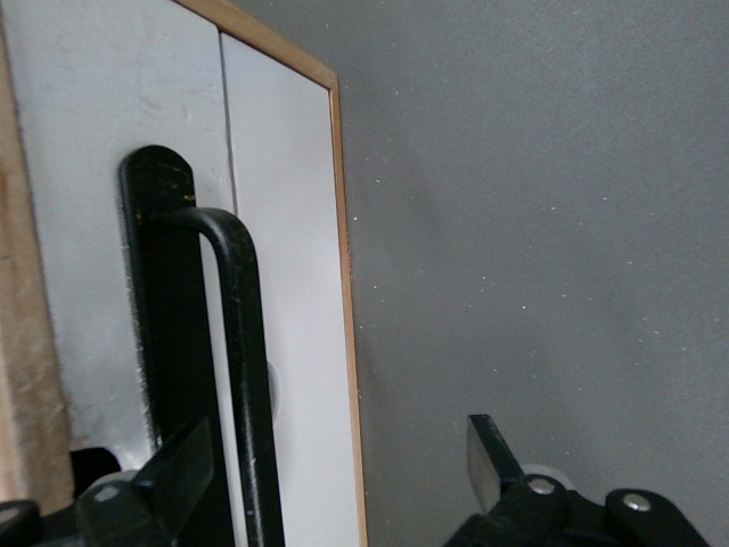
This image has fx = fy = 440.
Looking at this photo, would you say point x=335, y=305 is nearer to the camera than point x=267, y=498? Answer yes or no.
No.
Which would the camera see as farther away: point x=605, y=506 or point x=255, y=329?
Point x=255, y=329.
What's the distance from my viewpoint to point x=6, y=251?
106 mm.
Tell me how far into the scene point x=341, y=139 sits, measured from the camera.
295 mm.
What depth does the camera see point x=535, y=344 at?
270 mm.
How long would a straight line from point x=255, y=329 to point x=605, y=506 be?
106 mm.
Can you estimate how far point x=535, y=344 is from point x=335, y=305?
127 mm.
